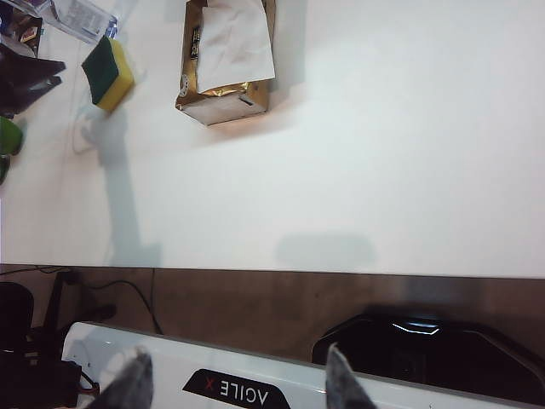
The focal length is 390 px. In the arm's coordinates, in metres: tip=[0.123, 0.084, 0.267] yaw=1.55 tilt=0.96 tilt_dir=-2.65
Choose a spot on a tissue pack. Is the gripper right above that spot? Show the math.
Tissue pack: pixel (233, 101)
Going straight down, the gripper lands at: (531, 313)
Gap right in the picture ≈ -0.197 m
Gap up in the picture ≈ 0.222 m
Picture right, in the arm's axes = (cos(yaw), sin(yaw)) = (cos(1.55), sin(1.55)) = (0.021, 1.000)
Picture up, in the arm's axes = (-sin(yaw), cos(yaw)) = (-1.000, 0.021)
Move = gap right × picture right + gap up × picture up = -0.197 × (0.021, 1.000) + 0.222 × (-1.000, 0.021) = (-0.226, -0.192) m
Goal = tip + move = (0.123, 0.084) + (-0.226, -0.192) = (-0.103, -0.108) m
Distance to move = √((-0.226)² + (-0.192)²) = 0.297 m
Lined up (within 0.02 m)? 0.297 ≥ 0.02, so no
